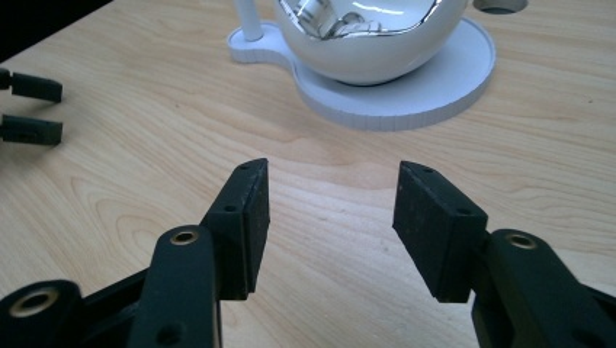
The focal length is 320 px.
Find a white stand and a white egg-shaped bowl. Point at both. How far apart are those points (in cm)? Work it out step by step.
White stand: at (413, 102), depth ≈ 22.9 cm
White egg-shaped bowl: at (366, 57), depth ≈ 20.1 cm
Offset in the image plane ≈ 4.5 cm
Depth offset = 22.9 − 20.1 = 2.8 cm
Straight-line distance = √(offset in the image plane² + depth offset²) = √(4.5² + 2.8²) = 5.3 cm
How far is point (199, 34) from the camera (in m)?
0.387
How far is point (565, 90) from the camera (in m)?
0.231
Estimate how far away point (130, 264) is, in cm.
20.4
